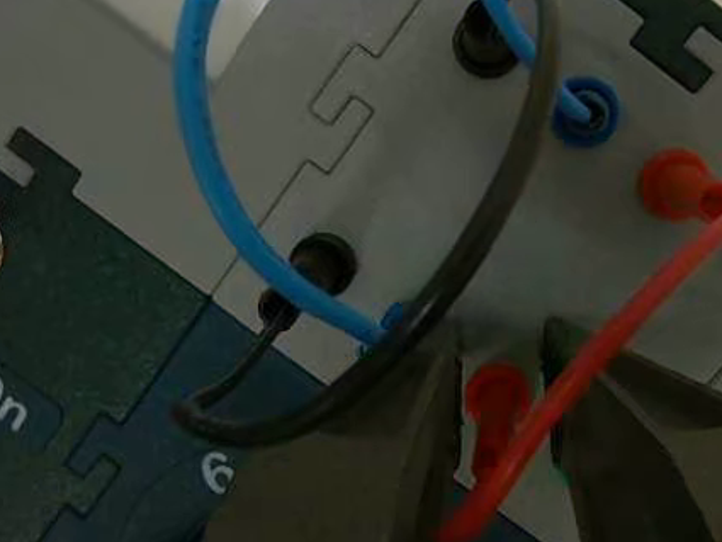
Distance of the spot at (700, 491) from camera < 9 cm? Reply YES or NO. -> YES
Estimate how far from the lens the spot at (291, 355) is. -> 15.7 cm, roughly.
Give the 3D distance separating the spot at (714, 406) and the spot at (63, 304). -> Estimated: 13.6 cm.
